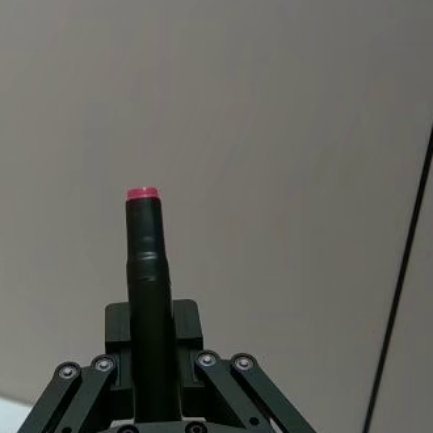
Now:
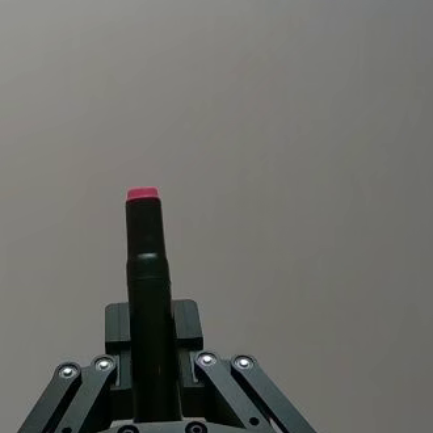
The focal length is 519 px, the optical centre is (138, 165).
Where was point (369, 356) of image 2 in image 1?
[236, 137]
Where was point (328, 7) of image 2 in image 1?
out of view
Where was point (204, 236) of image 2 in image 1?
[95, 32]
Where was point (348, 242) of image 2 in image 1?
[223, 32]
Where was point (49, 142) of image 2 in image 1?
out of view
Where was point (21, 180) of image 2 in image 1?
out of view
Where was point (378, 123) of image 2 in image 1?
out of view
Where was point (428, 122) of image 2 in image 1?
out of view
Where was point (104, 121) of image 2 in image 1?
out of view
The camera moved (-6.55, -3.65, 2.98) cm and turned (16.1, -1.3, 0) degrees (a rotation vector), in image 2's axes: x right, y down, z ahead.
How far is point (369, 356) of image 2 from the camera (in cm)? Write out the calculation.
Match in image 1: (236, 137)
Lens distortion: small
Corrected for the turn = (236, 137) rotated by (-16.1, 1.3, 0) degrees = (251, 285)
Parallax in x = 251 − 369 = -118 px
Pixels from centre = 251 − 138 = 113 px
Depth = (focal length × move right − pixels from centre × move ahead) ÷ parallax = (519 × (-6.55) − 113 × 2.98) ÷ (-118) = (-3399.45 − 336.74) ÷ (-118) = -3736.19 ÷ (-118) = 31.7 cm
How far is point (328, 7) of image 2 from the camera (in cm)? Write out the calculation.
Match in image 1: out of view, so can't triangulate
Depth ≈ 31.3 cm
